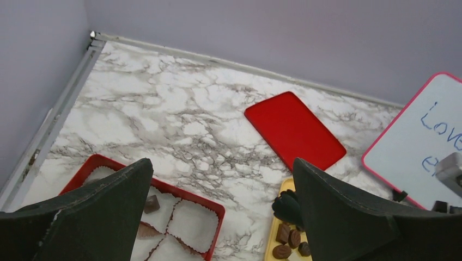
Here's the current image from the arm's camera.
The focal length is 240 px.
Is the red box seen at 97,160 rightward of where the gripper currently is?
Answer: no
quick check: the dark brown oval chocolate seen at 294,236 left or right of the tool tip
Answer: right
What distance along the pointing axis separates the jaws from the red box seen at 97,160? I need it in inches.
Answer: 5.8
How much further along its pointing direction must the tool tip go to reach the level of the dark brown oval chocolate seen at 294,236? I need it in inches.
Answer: 2.3
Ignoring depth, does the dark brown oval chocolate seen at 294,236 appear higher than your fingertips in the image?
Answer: no
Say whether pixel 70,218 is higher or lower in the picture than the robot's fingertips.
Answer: lower
